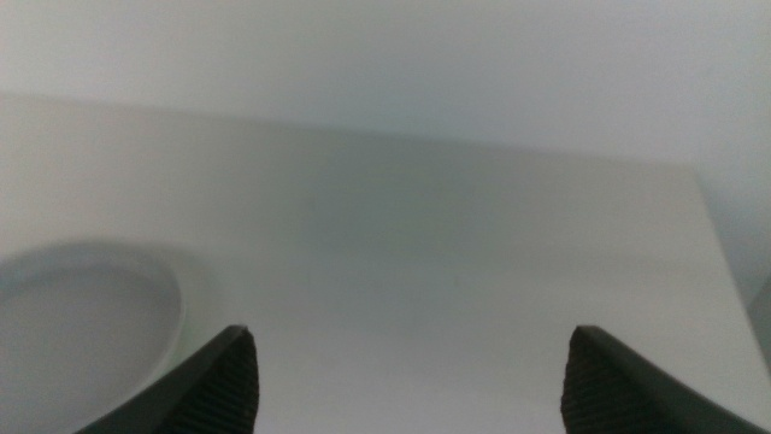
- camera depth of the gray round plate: 16.0 inches
